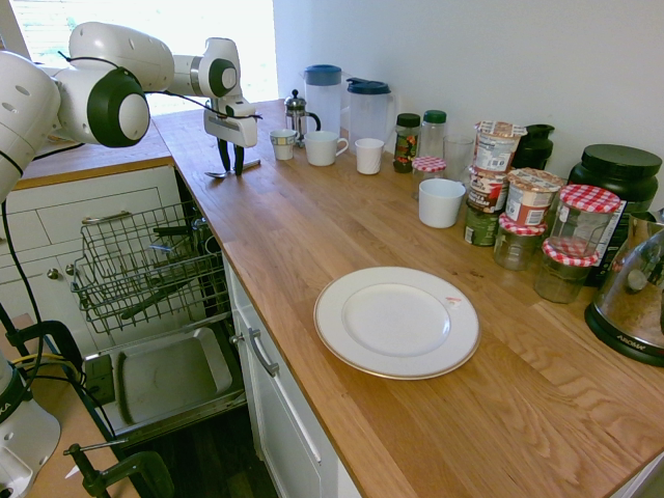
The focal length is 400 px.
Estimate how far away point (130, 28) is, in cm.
65.1
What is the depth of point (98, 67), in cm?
58.7
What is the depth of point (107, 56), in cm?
60.6
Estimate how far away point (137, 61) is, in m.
0.650
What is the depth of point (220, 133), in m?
1.101
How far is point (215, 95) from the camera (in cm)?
93.0
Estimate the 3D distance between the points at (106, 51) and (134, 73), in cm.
5.4
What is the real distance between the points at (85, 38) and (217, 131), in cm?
51.6
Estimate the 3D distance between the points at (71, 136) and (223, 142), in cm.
55.7
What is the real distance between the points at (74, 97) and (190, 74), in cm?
39.5
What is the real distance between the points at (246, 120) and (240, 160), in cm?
12.5
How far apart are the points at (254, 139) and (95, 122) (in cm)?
51.4
